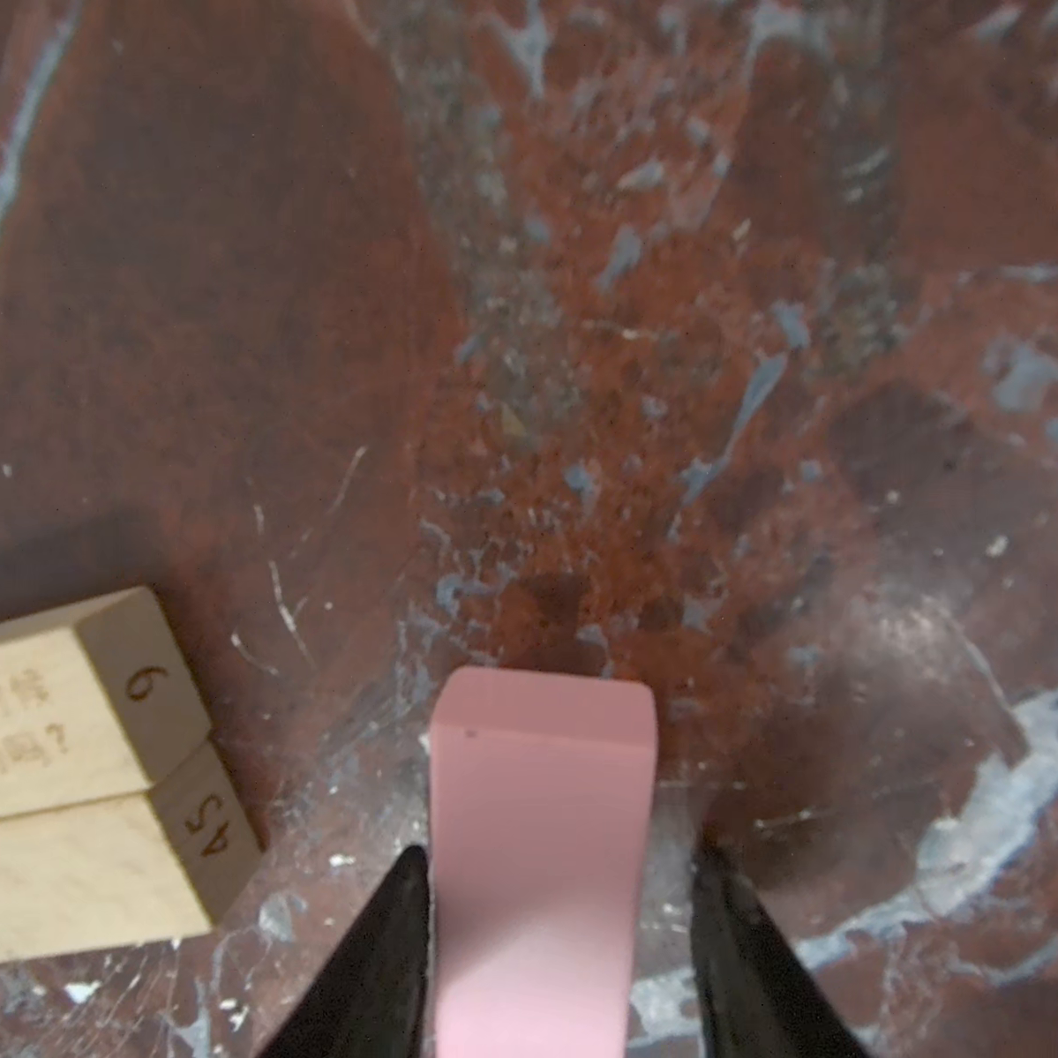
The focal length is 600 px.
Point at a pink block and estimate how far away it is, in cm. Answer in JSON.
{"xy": [550, 994], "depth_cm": 8.6}
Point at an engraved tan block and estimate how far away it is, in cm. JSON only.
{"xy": [49, 711], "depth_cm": 8.3}
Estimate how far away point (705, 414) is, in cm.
7.6
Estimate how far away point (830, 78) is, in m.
0.065
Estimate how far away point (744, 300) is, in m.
0.072
